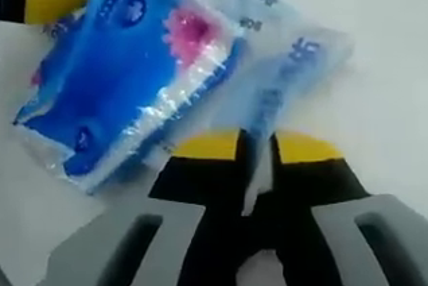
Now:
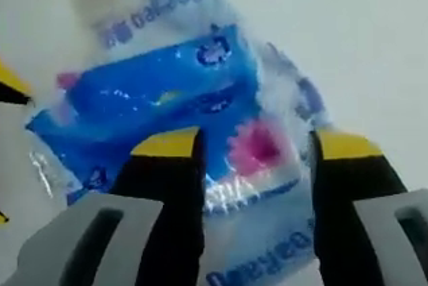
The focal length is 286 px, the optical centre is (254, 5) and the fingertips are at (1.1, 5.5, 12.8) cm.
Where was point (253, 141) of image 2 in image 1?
[184, 28]
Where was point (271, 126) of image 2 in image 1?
[194, 7]
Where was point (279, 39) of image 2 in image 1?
out of view
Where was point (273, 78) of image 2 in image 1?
out of view
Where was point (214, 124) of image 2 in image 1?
[144, 31]
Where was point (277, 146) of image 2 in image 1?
[208, 21]
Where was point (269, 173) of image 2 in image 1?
[212, 47]
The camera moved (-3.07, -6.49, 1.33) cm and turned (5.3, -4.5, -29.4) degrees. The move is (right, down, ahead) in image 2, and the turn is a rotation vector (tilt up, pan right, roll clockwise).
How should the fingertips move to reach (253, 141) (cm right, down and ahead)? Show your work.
Match in image 1: (184, 28)
Lens distortion: too large to triangulate
Depth by eye ≈ 14.0 cm
Right of the camera ≈ -0.1 cm
Down from the camera ≈ 7.2 cm
From the fingertips = (right, down, depth) - fingertips = (-0.1, 7.2, 14.0) - (1.1, 5.5, 12.8) = (-1.2, 1.7, 1.2) cm
Between the fingers? maybe
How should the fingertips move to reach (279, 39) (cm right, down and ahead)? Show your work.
Match in image 1: out of view, so can't triangulate
Depth by eye ≈ 21.1 cm
Right of the camera = (x - centre x) · depth / focal length = (279 - 254) · 21.1 / 286 = 1.8 cm
Down from the camera = (y - centre y) · depth / focal length = (39 - 5) · 21.1 / 286 = 2.5 cm
From the fingertips = (right, down, depth) - fingertips = (1.8, 2.5, 21.1) - (1.1, 5.5, 12.8) = (0.7, -3.0, 8.3) cm
Between the fingers? no
